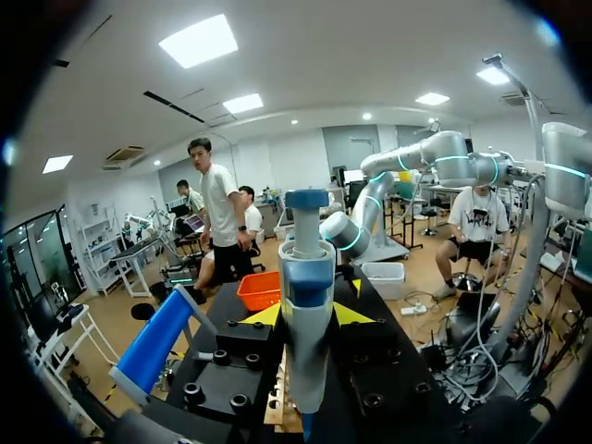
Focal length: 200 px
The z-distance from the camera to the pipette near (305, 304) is 8.2 centimeters.
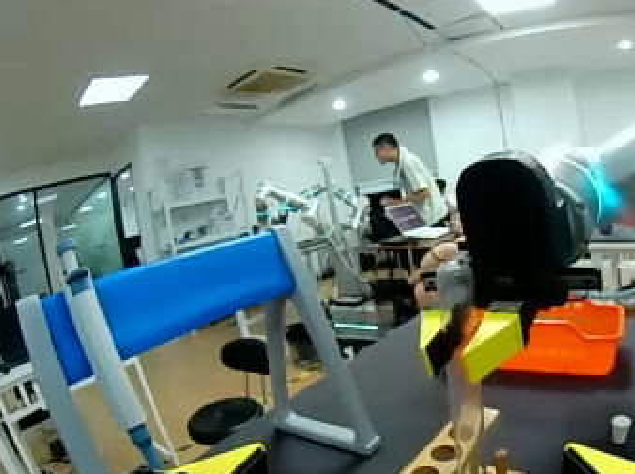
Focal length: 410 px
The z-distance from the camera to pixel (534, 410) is 41.5 centimeters.
